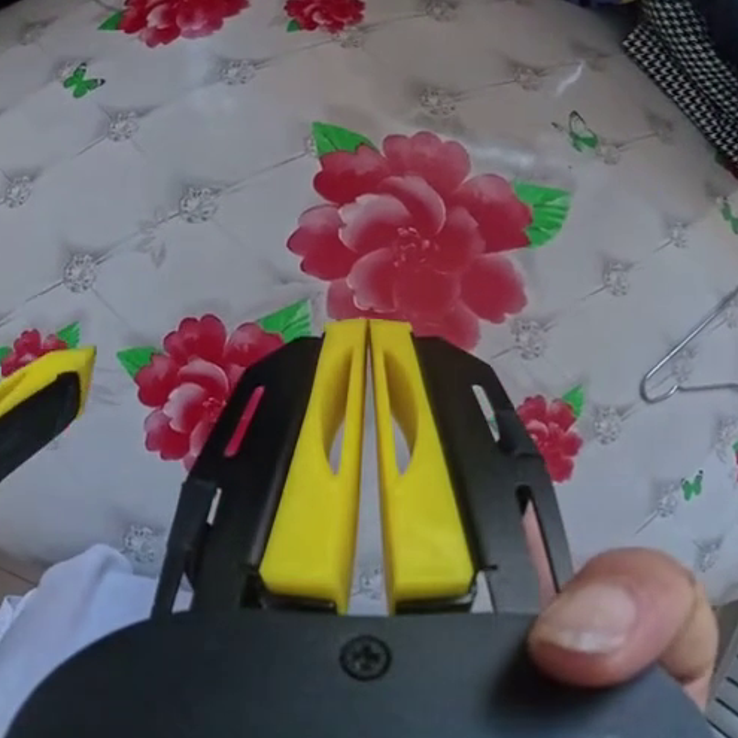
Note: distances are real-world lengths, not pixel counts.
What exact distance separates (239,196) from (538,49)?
0.429 m

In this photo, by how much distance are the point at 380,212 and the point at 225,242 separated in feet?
0.490

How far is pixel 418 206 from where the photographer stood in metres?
0.384

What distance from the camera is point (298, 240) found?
1.209ft

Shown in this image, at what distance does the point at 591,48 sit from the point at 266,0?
0.446 metres

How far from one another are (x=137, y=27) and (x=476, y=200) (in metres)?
0.461

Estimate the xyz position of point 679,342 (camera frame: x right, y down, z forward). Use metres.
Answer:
(0.372, -0.025, 0.423)

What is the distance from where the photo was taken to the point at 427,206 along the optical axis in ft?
1.265

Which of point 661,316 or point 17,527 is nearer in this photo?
point 17,527

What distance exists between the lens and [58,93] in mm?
337

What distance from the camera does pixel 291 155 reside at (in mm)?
371

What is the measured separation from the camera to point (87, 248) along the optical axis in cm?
34.2

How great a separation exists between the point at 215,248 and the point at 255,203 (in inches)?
2.26

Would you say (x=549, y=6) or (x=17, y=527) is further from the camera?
(x=549, y=6)

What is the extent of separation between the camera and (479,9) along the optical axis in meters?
0.410

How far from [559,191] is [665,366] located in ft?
0.769

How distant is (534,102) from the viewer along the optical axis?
41.1 cm

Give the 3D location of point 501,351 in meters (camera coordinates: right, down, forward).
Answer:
(0.127, -0.016, 0.388)

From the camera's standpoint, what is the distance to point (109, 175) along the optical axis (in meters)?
0.346

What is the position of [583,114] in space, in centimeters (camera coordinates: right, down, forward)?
(27.2, -30.9, 42.0)
